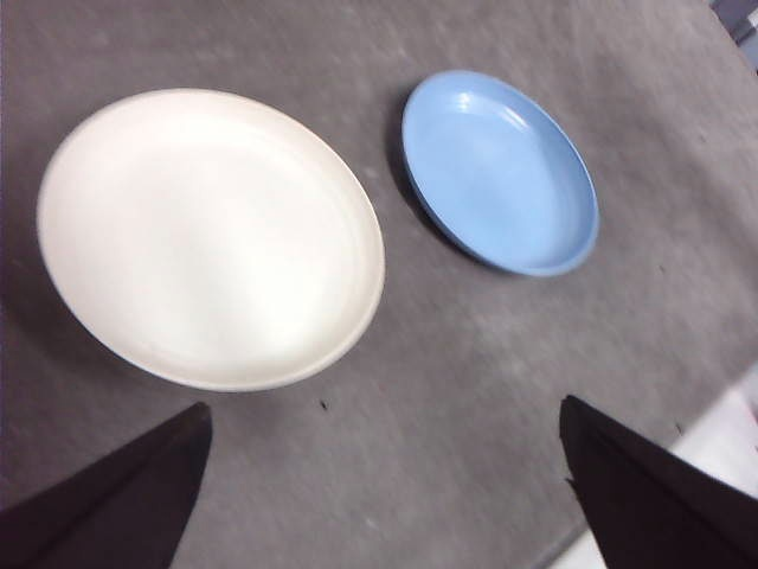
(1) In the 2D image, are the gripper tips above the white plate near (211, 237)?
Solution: no
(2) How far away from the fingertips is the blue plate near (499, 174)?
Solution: 0.409 m
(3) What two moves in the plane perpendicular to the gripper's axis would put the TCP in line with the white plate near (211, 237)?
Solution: 0.115 m left, 0.022 m down
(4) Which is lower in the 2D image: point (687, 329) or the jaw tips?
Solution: the jaw tips
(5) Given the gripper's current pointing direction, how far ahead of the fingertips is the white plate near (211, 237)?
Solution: 0.232 m
